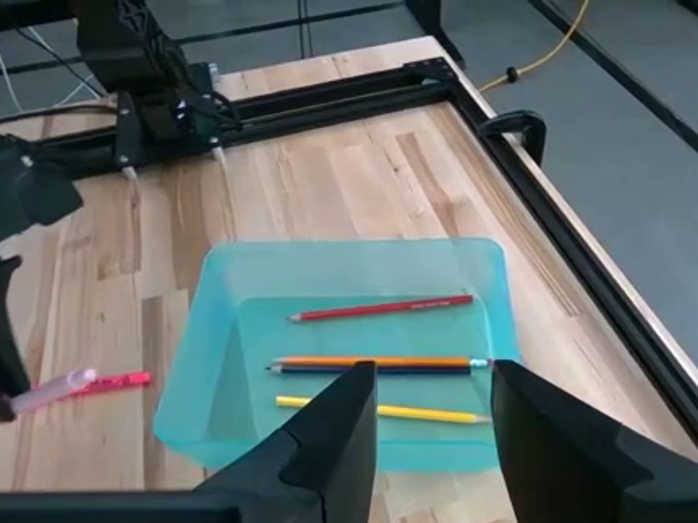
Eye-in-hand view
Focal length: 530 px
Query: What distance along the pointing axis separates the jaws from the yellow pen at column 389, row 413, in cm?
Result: 26.8 cm
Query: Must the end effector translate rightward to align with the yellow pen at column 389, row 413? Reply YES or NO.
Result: NO
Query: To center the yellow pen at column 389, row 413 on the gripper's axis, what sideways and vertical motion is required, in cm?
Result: 1.3 cm left and 18.5 cm down
